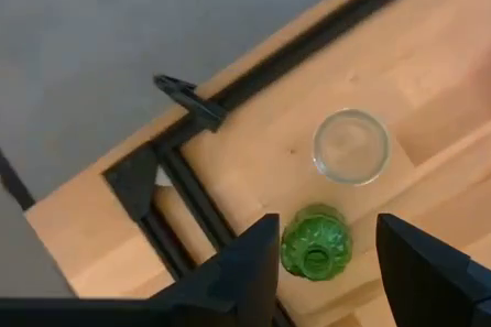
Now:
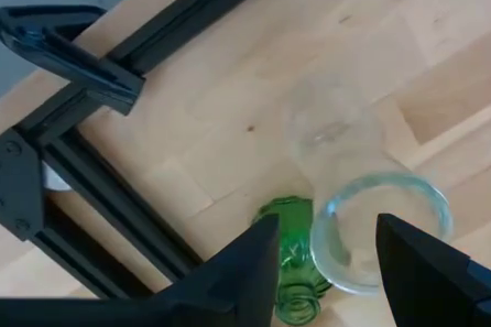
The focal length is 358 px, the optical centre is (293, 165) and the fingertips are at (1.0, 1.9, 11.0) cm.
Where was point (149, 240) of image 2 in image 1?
[215, 230]
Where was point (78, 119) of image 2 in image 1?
[186, 137]
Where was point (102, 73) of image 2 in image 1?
[207, 106]
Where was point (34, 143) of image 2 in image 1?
[157, 152]
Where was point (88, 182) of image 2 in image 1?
[183, 182]
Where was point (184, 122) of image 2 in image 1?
[248, 145]
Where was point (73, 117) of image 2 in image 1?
[183, 135]
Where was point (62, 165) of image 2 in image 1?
[169, 168]
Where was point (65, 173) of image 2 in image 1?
[170, 174]
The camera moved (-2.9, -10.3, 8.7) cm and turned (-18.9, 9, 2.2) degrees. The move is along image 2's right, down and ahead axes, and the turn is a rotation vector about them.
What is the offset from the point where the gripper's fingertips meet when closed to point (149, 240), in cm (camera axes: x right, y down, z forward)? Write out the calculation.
Match in image 1: (215, 230)
Lens distortion: small
With the camera's turn undone = (215, 230) rotated by (18.9, -9, -2.2) degrees = (154, 115)
Shift in y = 115 - 240 = -125 px
Pixels from centre = 115 - 165 = -50 px
Depth = (focal length * move down - pixels from centre * move ahead) / shift = (358 * (-10.3) - (-50) * 8.7) / (-125) = (-3687.4 - (-435)) / (-125) = -3252.4 / (-125) = 26.0 cm
Right of the camera = (x - centre x) * depth / focal length = (149 - 293) * 26.0 / 358 = -10.5 cm
Down from the camera = (y - centre y) * depth / focal length = (240 - 165) * 26.0 / 358 = 5.4 cm
From the fingertips = (right, down, depth) - fingertips = (-10.5, 5.4, 26.0) - (1.0, 1.9, 11.0) = (-11.5, 3.5, 15.0) cm
Between the fingers? no
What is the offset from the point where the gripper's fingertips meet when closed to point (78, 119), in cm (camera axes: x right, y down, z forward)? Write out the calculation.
Match in image 1: (186, 137)
Lens distortion: small
With the camera's turn undone = (186, 137) rotated by (18.9, -9, -2.2) degrees = (104, 10)
Shift in y = 10 - 119 = -109 px
Pixels from centre = 10 - 165 = -155 px
Depth = (focal length * move down - pixels from centre * move ahead) / shift = (358 * (-10.3) - (-155) * 8.7) / (-109) = (-3687.4 - (-1348.5)) / (-109) = -2338.9 / (-109) = 21.5 cm
Right of the camera ≈ -13.1 cm
Down from the camera ≈ -2.8 cm
From the fingertips = (right, down, depth) - fingertips = (-13.1, -2.8, 21.5) - (1.0, 1.9, 11.0) = (-14.1, -4.7, 10.5) cm
Between the fingers? no
